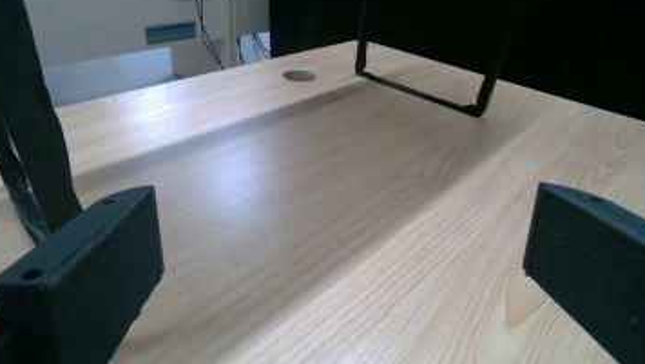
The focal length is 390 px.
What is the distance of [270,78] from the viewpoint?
0.675 m

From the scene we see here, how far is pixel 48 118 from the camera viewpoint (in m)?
0.140

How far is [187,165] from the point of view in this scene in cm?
42.0

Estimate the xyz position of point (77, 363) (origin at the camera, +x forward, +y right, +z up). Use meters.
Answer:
(0.062, -0.040, -0.030)

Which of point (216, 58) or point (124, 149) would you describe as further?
point (216, 58)

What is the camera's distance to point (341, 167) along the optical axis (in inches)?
17.49

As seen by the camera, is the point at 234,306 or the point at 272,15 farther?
the point at 272,15

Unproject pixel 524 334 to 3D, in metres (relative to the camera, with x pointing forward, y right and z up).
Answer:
(0.272, 0.136, -0.102)

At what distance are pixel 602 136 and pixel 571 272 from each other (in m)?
0.583

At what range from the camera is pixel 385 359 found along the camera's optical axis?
25.0 centimetres

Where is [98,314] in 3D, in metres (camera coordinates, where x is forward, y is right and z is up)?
(0.068, -0.040, -0.024)

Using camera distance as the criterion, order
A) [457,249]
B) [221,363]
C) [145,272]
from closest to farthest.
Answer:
[145,272] → [221,363] → [457,249]

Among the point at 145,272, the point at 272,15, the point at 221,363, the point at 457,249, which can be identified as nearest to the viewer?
the point at 145,272

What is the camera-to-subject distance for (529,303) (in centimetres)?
29.5

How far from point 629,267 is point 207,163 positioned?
39.8 centimetres

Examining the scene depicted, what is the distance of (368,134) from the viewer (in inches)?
20.25

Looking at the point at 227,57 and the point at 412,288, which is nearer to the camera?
the point at 412,288

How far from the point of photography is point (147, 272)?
86 millimetres

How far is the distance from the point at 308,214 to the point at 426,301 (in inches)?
5.12

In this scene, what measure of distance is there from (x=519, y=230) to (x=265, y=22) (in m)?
1.823

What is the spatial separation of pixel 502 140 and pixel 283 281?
377 millimetres

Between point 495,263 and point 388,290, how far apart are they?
98mm

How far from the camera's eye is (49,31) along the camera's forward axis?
129.4 centimetres
